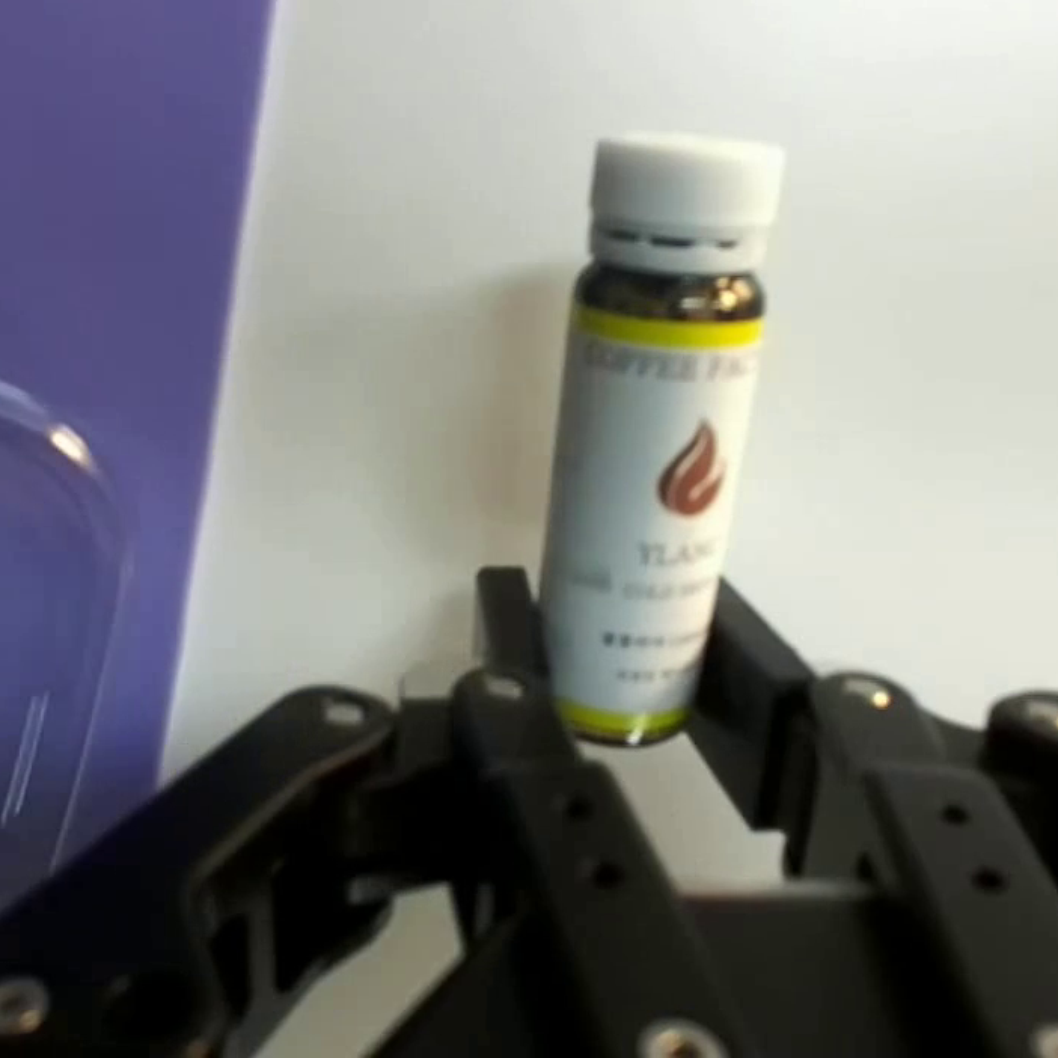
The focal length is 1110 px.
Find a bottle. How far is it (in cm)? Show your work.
Location: (669, 302)
Edge pixels: (609, 742), (691, 136)
Span in pixels = sqrt((691 - 609)**2 + (742 - 136)**2) = 612 px
Real span ~ 7.9 cm
Distance = focal length * real span / span in pixels = 1110 * 7.9 / 612 = 14.3 cm
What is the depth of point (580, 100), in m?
0.17
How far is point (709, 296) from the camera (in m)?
0.13
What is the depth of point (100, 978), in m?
0.08
